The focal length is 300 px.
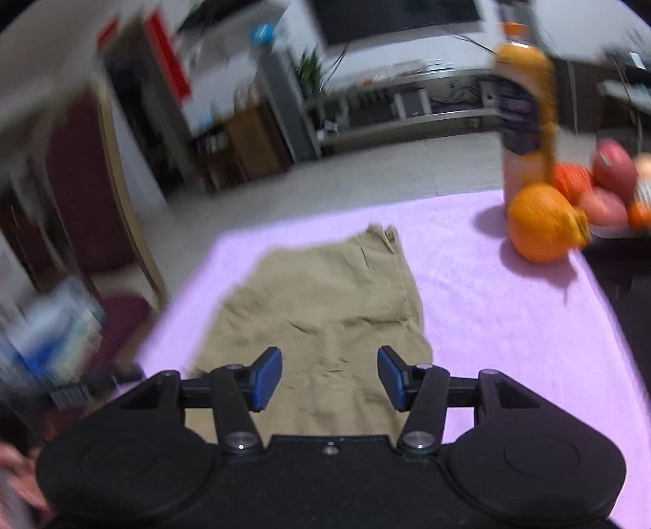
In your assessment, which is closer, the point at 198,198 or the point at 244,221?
the point at 244,221

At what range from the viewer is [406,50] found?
5.491ft

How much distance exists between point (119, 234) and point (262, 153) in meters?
1.844

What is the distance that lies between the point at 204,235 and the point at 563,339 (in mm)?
2003

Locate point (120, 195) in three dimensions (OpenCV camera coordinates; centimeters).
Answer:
(-38.0, -15.7, 43.1)

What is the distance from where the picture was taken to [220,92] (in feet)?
7.066

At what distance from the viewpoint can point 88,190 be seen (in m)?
0.475

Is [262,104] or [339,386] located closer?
[339,386]

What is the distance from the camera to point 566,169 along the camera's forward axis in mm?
348

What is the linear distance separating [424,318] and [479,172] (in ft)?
4.449

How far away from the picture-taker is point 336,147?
2.230 meters

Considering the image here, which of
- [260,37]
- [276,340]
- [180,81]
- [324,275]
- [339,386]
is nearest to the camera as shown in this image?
[339,386]

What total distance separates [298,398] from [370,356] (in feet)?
0.270

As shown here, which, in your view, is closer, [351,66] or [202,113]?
[351,66]

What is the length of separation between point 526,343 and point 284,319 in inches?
11.17

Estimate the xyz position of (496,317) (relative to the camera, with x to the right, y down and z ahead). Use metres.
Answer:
(0.184, 0.039, 0.303)

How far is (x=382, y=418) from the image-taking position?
9.49 inches

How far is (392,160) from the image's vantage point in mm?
1792

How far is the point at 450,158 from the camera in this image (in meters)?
1.579

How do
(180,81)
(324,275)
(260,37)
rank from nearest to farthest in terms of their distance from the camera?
(324,275) → (260,37) → (180,81)

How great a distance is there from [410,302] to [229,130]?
2258 mm

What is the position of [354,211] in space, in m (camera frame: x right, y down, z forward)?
(0.043, -0.139, 0.585)

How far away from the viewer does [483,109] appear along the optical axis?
165.0 cm
